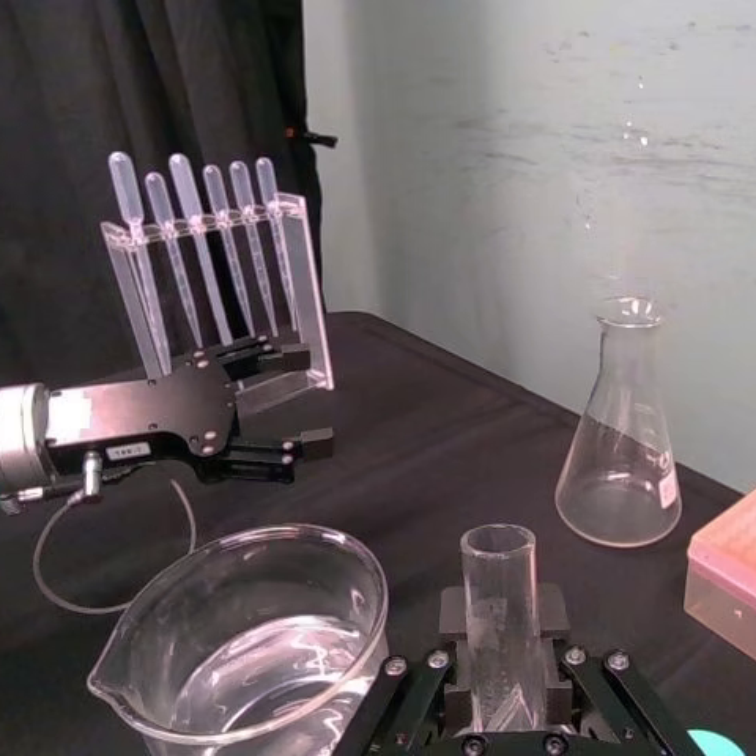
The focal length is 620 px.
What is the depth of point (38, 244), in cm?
100.8
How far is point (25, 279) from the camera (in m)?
1.022
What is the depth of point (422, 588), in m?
0.390
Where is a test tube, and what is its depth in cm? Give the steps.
Position in the image: (495, 670)
Endpoints: (467, 630), (538, 626)
Size in pixels = √((538 − 467)² + (630 − 626)²) = 71 px
Real size ≈ 1.7 cm
Depth = focal length × real size / size in pixels = 620 × 1.7 / 71 = 14.8 cm
